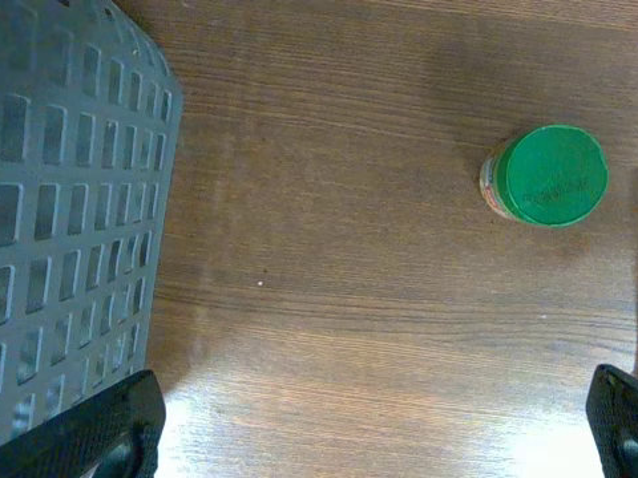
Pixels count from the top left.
Aligning the TCP with the grey basket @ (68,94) requires a shift to the left.
The straight-line distance between the gripper tips and the green lid is 228 millimetres.
In the gripper frame, the grey basket's up/down displacement from the approach line is 44 millimetres up.
